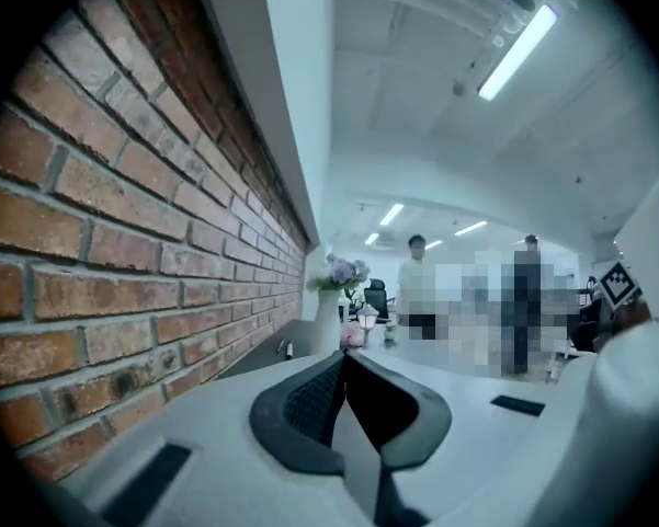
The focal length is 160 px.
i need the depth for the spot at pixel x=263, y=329 64.7 cm.
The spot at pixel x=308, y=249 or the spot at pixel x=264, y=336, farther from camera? The spot at pixel x=308, y=249.
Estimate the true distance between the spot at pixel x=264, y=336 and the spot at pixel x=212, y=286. 41.1 cm.
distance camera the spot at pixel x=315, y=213 105.8 cm.
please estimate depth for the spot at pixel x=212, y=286 34.1 cm.
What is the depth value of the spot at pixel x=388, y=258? 510.5 cm.
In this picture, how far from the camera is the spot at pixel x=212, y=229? 33.1 cm.
